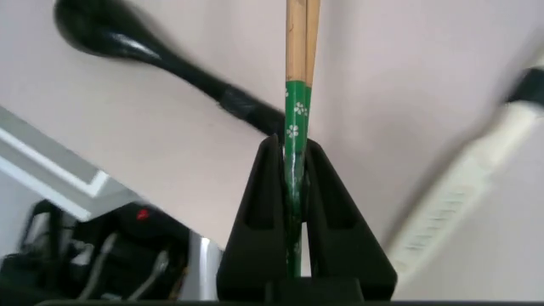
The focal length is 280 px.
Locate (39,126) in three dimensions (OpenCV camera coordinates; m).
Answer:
(-0.143, -0.018, 0.171)

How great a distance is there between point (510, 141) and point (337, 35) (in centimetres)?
13.4

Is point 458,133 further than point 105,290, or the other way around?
point 105,290

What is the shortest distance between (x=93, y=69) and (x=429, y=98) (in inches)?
8.64

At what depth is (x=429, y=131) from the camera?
186 mm

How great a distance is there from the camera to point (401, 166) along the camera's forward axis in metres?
0.186

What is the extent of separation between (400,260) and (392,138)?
0.084 m

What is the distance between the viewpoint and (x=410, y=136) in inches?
7.30

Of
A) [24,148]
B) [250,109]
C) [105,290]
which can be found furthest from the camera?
[105,290]

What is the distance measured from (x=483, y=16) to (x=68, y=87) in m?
0.277

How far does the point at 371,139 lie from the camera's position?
0.603ft

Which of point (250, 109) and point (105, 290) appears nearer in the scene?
point (250, 109)

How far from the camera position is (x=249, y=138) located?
0.179 meters

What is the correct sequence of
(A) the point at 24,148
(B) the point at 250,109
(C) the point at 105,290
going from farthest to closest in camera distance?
1. (C) the point at 105,290
2. (A) the point at 24,148
3. (B) the point at 250,109

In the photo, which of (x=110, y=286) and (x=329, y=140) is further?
(x=110, y=286)

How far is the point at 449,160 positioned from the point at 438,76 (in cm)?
5.8

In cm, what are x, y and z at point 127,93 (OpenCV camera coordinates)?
(-8.9, -3.9, 17.3)

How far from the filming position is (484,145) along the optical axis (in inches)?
7.12

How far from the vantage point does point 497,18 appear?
0.186m

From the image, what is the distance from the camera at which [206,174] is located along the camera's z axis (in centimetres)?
17.8

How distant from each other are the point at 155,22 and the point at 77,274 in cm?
84.8

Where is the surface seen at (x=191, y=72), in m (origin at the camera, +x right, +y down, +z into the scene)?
(-0.045, -0.048, 0.160)

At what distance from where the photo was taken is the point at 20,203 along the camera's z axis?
38.17 inches
